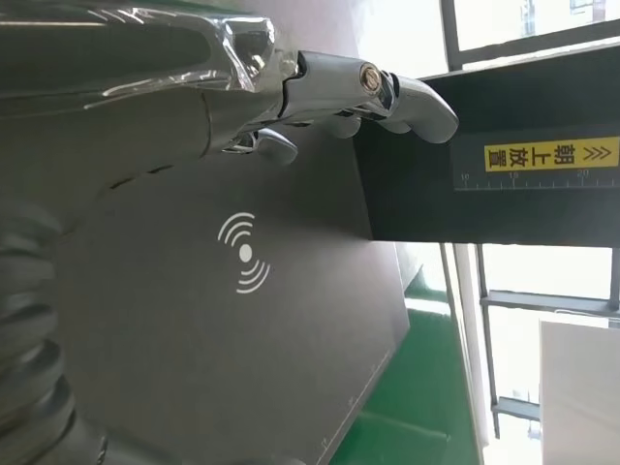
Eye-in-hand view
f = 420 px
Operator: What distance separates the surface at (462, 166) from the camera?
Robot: about 291 mm
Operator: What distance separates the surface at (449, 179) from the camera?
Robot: about 301 mm
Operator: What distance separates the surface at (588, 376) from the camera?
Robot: about 1988 mm
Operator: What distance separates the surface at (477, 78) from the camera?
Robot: about 262 mm
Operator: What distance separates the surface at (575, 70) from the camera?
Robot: about 229 mm
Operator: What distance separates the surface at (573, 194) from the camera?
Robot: about 257 mm
